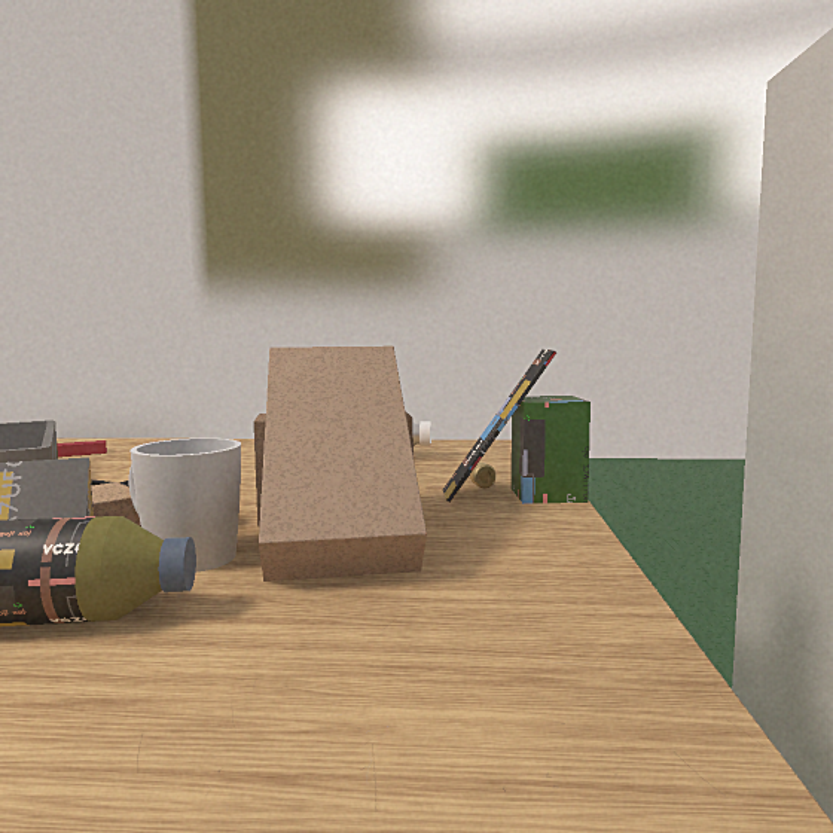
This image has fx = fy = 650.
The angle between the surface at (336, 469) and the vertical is 55 degrees.
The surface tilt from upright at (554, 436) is 0 degrees.
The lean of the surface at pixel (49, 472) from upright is 41 degrees.
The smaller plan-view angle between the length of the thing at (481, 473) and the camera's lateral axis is 74 degrees.
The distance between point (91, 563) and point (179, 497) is 3 inches.
